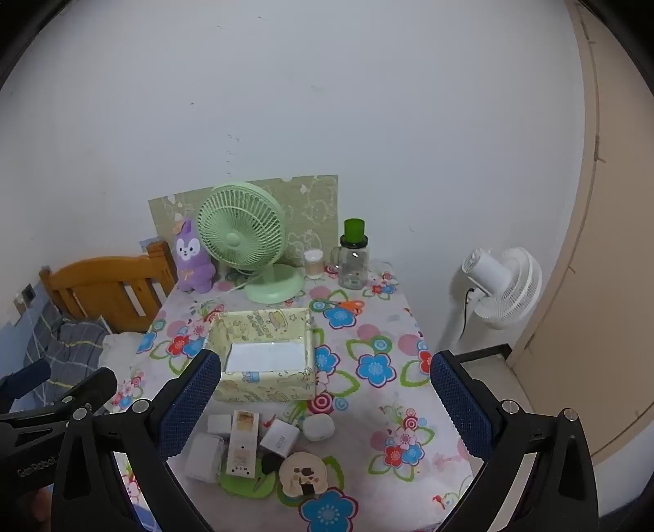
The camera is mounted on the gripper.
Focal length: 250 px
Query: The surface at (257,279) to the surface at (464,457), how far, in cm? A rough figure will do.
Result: 66
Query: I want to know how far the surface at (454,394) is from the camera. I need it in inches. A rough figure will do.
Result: 3
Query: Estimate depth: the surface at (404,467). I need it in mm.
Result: 305
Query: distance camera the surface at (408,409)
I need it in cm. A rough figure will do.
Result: 40
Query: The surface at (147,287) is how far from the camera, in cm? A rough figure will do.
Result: 77
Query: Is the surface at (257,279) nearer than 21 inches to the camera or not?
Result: no
